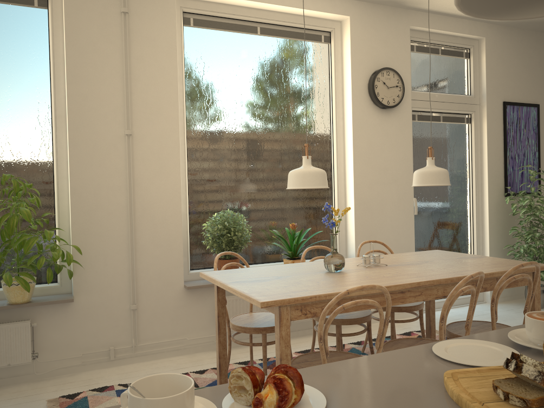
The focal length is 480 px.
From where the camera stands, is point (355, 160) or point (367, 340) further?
point (355, 160)

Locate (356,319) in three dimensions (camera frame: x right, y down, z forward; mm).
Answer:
(522, 714, 2961)

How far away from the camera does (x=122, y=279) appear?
3448mm

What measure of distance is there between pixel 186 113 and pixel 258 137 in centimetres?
64

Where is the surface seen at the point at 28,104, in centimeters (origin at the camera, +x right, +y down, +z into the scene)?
(-170, -69, 334)

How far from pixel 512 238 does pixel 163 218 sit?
3712 mm

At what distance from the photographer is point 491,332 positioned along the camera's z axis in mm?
1124

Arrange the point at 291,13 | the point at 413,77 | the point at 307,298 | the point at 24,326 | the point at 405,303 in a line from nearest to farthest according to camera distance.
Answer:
the point at 307,298, the point at 405,303, the point at 24,326, the point at 291,13, the point at 413,77

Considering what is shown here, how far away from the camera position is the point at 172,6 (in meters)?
3.58

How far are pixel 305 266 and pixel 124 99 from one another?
176 centimetres

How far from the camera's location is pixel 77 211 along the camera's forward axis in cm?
332

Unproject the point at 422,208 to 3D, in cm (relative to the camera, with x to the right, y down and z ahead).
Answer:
(149, 5, 475)

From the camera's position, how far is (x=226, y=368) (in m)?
2.80

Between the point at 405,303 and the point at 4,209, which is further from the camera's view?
the point at 4,209

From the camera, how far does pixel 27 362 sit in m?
3.11

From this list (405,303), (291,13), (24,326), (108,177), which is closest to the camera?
(405,303)

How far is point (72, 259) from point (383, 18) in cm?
335

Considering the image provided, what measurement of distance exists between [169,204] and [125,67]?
1.03 meters

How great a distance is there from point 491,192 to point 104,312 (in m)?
3.90

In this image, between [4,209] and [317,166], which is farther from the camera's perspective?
[317,166]

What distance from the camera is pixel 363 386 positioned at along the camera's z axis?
835 millimetres

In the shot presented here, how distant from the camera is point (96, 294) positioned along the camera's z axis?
133 inches

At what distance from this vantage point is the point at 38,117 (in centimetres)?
337
